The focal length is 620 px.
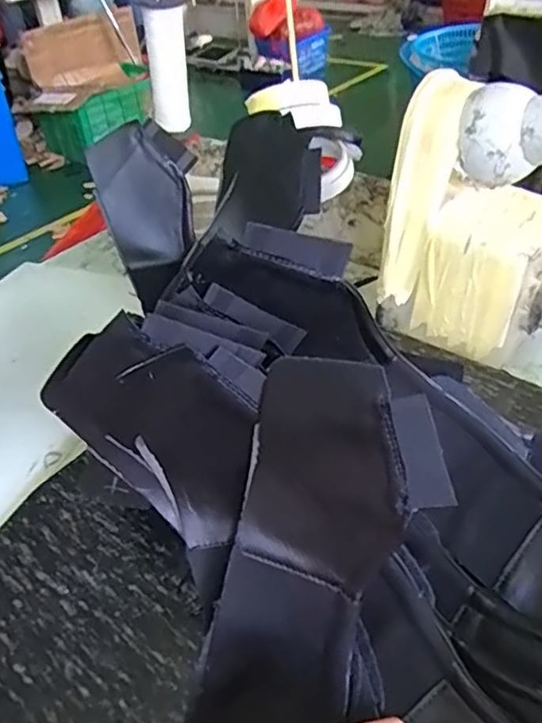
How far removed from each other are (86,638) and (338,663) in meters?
0.154

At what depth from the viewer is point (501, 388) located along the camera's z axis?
471 millimetres

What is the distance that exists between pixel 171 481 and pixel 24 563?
15.9cm

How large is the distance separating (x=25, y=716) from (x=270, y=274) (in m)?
0.263

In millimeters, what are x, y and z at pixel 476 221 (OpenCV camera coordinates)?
(158, -107, 474)

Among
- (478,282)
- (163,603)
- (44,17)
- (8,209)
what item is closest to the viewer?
(163,603)

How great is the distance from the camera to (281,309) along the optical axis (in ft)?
1.020

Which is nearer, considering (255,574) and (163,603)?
(255,574)

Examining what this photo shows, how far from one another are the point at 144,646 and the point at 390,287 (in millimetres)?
337

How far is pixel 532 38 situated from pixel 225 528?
1.730 m

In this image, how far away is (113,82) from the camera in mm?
2441

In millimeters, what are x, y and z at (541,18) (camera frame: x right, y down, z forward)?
(681, -859, 1575)

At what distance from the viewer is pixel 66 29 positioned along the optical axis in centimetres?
238.0

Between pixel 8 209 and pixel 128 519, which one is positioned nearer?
pixel 128 519

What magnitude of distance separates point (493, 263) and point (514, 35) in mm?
1445

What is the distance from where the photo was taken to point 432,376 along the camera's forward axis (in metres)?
0.348

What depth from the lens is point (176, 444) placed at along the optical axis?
29.4cm

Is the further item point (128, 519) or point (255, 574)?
point (128, 519)

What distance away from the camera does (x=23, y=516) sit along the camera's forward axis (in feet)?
1.413

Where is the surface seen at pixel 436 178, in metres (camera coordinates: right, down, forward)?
(0.121, -0.134, 0.458)

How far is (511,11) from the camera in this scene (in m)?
1.615

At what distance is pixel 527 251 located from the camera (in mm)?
442

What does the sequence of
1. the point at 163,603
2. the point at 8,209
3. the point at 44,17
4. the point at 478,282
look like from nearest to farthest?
the point at 163,603, the point at 478,282, the point at 44,17, the point at 8,209
